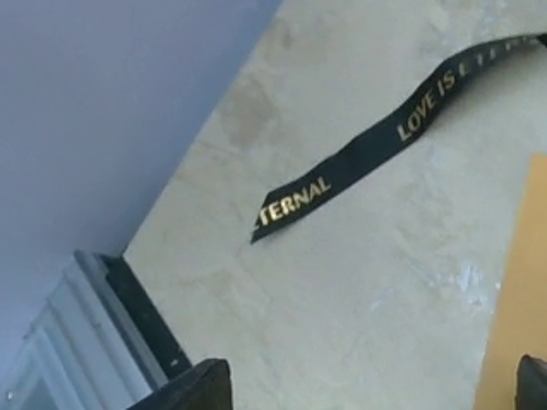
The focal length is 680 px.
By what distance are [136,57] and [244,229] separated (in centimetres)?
13.2

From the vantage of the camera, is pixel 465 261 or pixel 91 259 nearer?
pixel 465 261

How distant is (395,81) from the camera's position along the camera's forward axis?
0.392 metres

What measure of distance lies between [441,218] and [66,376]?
34.5 cm

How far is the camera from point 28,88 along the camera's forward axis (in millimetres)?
450

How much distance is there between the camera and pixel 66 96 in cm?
46.7

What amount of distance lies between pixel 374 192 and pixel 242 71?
0.149 metres

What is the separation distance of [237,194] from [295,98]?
0.074 metres

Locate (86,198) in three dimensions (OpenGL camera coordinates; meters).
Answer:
(-0.135, 0.003, -0.525)

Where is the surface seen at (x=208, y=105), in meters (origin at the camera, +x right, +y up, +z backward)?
(-0.045, 0.071, -0.517)

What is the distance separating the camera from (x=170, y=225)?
19.80 inches

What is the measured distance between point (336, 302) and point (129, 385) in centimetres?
19.4

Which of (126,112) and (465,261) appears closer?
(465,261)

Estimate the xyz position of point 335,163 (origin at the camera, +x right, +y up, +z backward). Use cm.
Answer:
(3.8, 2.4, -40.9)

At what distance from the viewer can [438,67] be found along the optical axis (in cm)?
35.5

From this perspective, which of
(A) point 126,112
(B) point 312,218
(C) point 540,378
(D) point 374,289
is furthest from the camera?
(A) point 126,112

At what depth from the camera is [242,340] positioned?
434mm

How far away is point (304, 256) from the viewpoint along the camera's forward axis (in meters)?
0.412

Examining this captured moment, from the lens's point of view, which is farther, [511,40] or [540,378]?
[511,40]

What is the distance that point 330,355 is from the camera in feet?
1.261

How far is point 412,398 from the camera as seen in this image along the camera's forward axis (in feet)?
1.120

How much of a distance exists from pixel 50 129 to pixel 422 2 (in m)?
0.253

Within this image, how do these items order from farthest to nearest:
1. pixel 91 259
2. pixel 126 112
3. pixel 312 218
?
pixel 91 259 > pixel 126 112 > pixel 312 218
